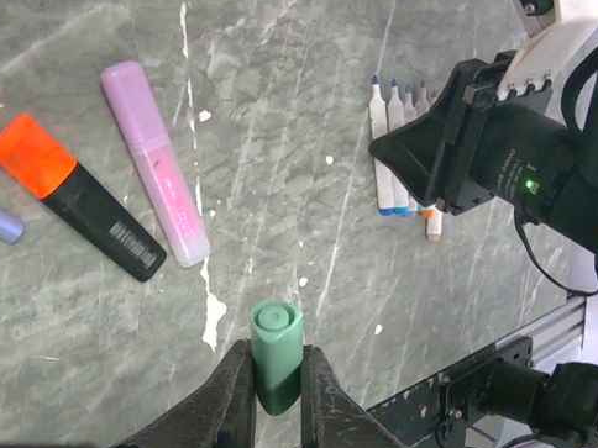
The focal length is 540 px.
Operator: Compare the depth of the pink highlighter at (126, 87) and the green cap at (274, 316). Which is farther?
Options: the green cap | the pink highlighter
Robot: the pink highlighter
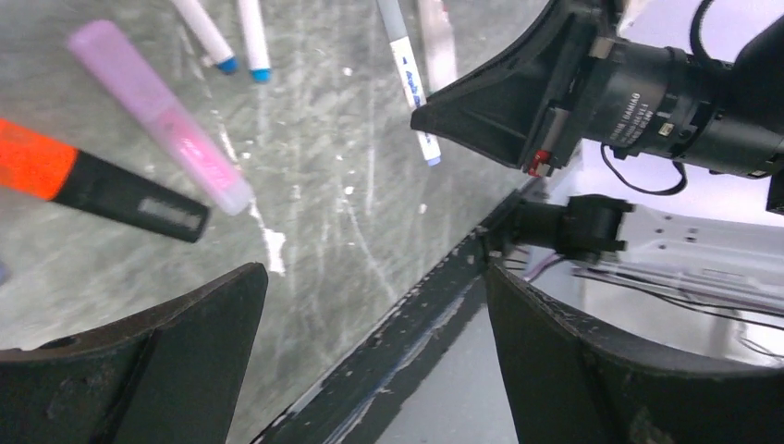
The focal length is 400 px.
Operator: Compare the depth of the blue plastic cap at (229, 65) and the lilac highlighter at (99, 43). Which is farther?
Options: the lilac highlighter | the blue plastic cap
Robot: the blue plastic cap
